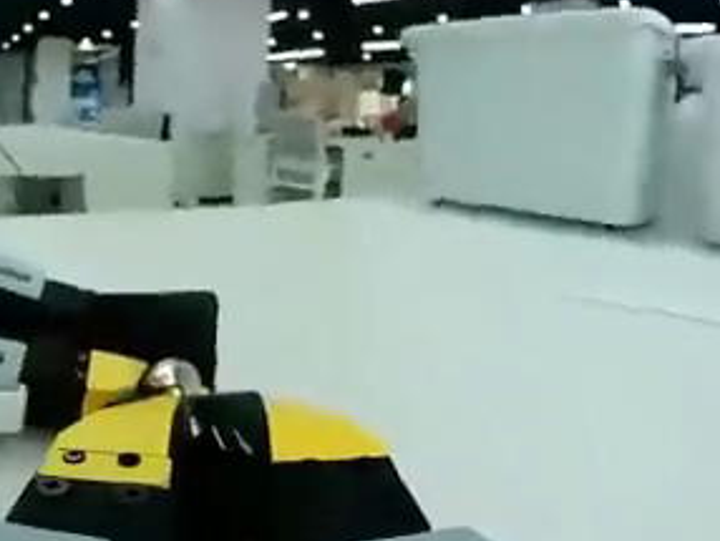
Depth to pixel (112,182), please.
Pixel (112,182) sits about 194.8 centimetres away.
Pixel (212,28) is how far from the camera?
Approximately 395.3 centimetres.
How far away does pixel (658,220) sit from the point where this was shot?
About 70.4 centimetres from the camera.
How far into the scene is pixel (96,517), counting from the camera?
The depth is 6.8 centimetres.
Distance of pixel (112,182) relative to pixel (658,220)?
Approximately 192.6 centimetres.
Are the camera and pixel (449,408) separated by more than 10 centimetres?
Yep.
